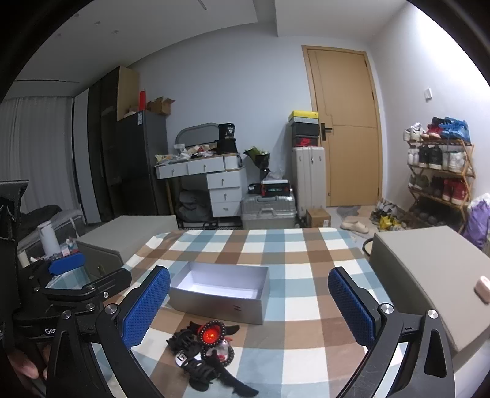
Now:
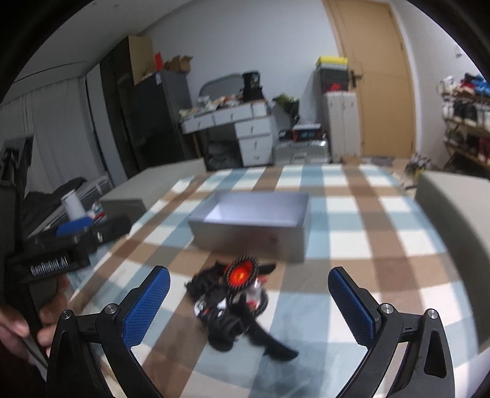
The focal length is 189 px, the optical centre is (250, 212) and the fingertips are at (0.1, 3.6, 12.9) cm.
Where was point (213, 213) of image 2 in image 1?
[187, 278]
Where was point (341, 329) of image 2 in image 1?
[292, 374]
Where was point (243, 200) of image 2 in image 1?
[213, 270]
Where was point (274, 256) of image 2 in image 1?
[238, 320]
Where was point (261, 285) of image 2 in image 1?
[227, 343]
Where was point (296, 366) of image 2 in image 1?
out of view
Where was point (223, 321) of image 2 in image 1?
[201, 370]
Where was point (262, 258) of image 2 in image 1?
[228, 321]
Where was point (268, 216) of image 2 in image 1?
[233, 285]
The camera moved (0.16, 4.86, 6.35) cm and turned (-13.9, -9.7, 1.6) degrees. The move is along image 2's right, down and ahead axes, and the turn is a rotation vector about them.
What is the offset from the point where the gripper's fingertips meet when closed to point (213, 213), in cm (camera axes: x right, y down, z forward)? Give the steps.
In image 1: (187, 278)
Lens distortion: too large to triangulate
Depth ≈ 36.0 cm
Right of the camera = (x - centre x) * depth / focal length = (213 - 250) * 36.0 / 189 = -7.0 cm
Down from the camera = (y - centre y) * depth / focal length = (213 - 212) * 36.0 / 189 = 0.2 cm
From the fingertips = (right, down, depth) - fingertips = (-7.0, 0.2, 36.0) - (0.1, 3.6, 12.9) = (-7.1, -3.4, 23.1) cm
Would closing now pinch that exact spot? no
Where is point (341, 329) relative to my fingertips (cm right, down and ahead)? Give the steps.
In image 1: (292, 374)
Lens distortion: too large to triangulate
Depth ≈ 15.6 cm
Right of the camera ≈ 9.7 cm
Down from the camera ≈ 12.4 cm
From the fingertips = (right, down, depth) - fingertips = (9.7, 12.4, 15.6) - (0.1, 3.6, 12.9) = (9.6, 8.8, 2.7) cm
Would closing now pinch that exact spot? no
